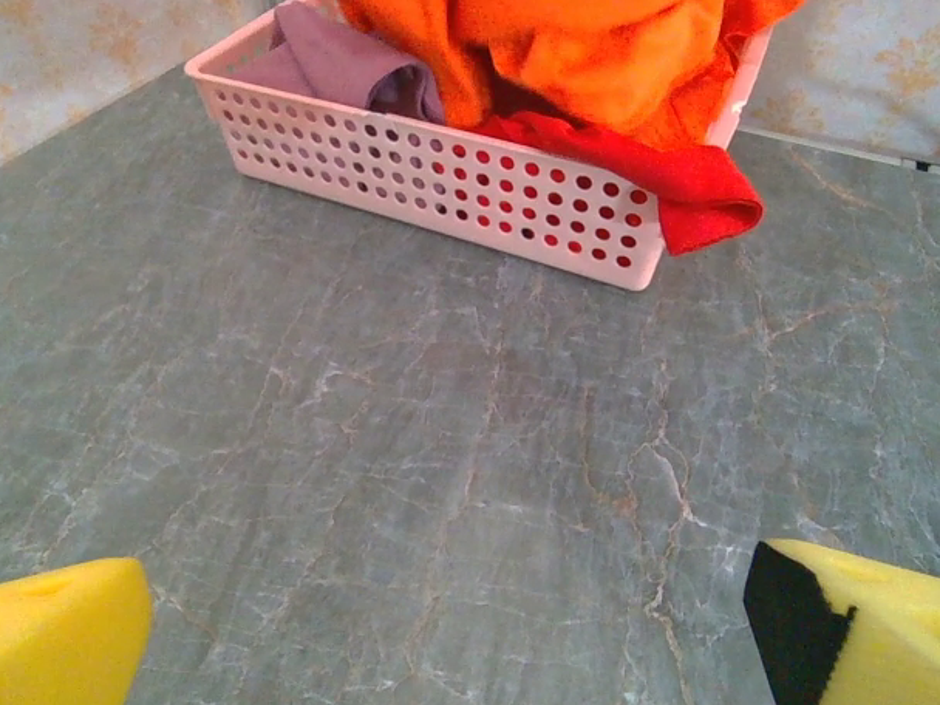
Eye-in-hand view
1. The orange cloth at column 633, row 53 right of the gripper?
Yes.
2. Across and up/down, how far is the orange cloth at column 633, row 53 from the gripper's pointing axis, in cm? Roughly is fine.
Right 9 centimeters; up 7 centimeters.
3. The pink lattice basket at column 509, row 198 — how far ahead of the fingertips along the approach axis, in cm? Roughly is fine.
28 centimeters.
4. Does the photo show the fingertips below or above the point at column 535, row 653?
Above.
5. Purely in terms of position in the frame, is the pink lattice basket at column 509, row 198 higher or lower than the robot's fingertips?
Higher.
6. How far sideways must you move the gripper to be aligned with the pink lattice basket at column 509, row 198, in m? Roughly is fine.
Right 0.04 meters.
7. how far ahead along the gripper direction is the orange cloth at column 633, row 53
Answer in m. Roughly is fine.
0.27 meters.
